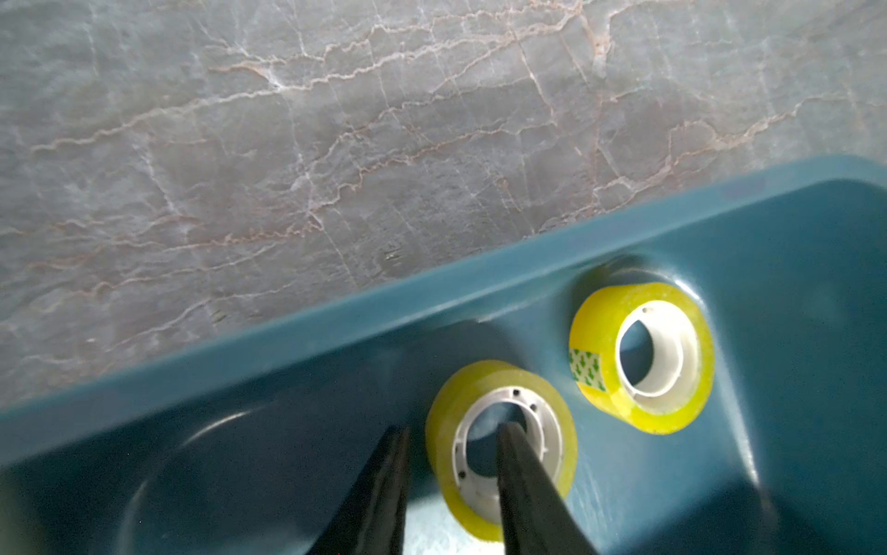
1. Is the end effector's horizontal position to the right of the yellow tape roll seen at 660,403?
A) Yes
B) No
B
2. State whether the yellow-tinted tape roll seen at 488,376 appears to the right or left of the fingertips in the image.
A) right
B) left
A
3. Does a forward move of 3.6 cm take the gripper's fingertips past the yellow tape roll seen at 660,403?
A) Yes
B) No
A
